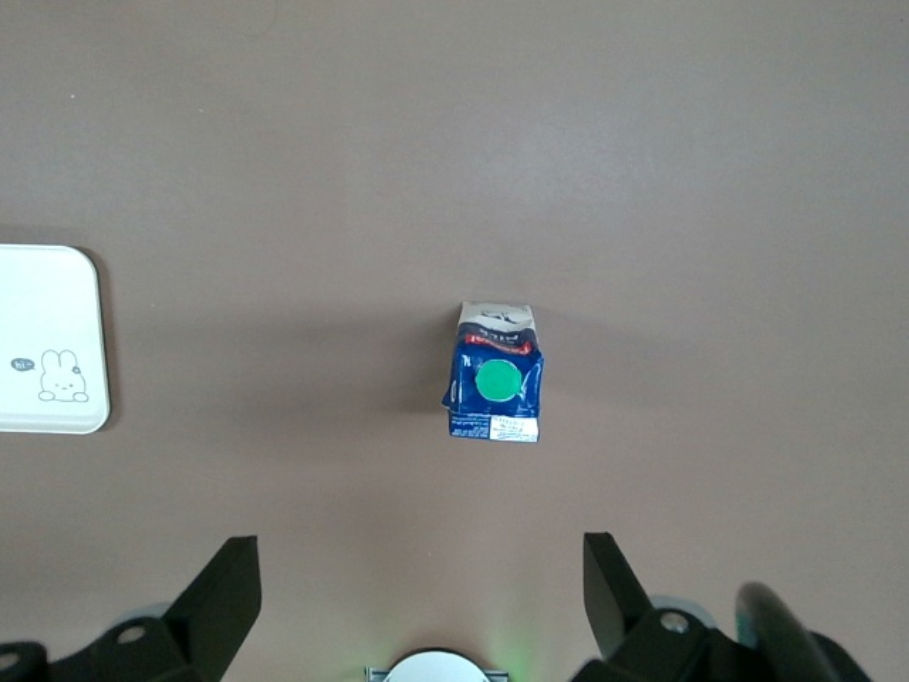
The green cap measures 0.035 m across.
